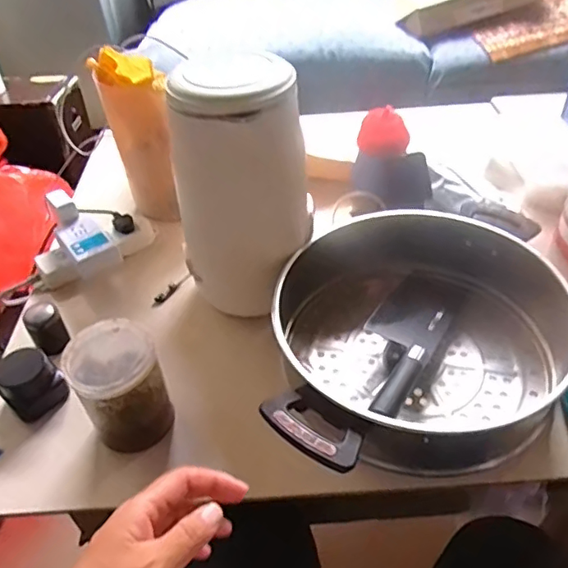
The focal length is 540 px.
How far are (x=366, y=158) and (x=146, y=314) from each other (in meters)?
0.403

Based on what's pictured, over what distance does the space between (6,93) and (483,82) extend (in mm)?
1346

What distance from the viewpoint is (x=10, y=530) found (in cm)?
102.6

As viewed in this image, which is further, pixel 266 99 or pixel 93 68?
pixel 93 68

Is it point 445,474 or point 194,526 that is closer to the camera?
point 194,526

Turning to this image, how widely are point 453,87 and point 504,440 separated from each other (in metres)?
1.374

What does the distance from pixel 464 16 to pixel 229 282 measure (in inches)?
59.69

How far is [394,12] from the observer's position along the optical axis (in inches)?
72.47

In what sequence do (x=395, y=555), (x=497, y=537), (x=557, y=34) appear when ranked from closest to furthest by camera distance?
(x=497, y=537), (x=395, y=555), (x=557, y=34)

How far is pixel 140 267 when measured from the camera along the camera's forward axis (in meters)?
0.786

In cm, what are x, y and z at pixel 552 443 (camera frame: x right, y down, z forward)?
(27.2, 16.1, 54.1)

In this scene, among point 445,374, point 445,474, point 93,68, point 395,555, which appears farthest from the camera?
point 395,555

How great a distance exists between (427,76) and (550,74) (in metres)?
0.350

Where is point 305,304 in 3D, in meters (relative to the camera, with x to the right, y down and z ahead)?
(0.028, 0.027, 0.698)

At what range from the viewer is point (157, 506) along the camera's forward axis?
35.8 centimetres

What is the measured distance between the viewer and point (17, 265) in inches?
41.99

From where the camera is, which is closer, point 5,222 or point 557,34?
point 5,222

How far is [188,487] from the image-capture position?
1.249ft

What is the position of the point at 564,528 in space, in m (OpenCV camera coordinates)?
(0.394, 0.343, 0.753)

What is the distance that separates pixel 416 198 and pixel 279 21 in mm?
1358

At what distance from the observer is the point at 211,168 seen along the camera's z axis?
57.1 cm

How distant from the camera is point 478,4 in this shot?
1718mm

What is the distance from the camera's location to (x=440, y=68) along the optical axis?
5.454 ft
